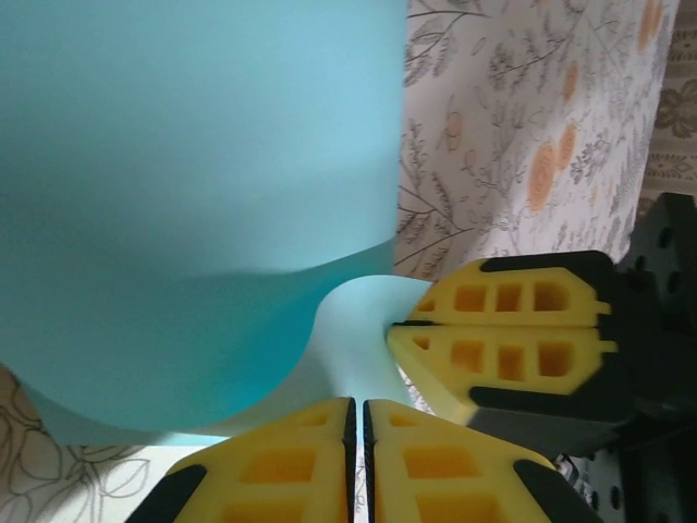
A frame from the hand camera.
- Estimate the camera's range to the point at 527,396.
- 11.1cm or so.
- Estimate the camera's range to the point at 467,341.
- 12.7cm or so.
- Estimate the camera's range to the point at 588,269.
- 12.6cm or so.
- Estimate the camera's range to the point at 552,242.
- 28.1cm or so.
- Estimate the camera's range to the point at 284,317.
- 11.1cm or so.
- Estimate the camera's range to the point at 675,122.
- 51.3cm or so.
